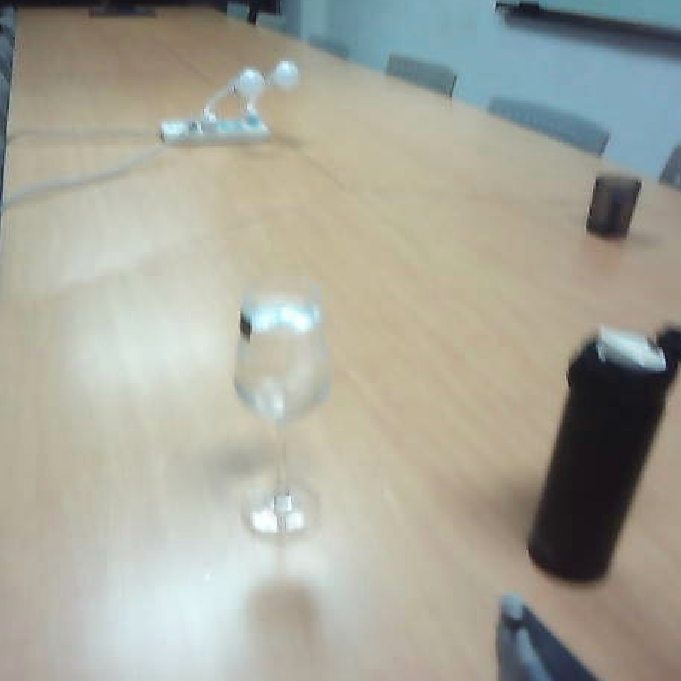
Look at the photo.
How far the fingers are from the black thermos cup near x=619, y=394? Around 40.2 centimeters.
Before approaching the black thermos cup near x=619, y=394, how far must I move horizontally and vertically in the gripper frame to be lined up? 21.2 centimeters to the right, 16.4 centimeters down.
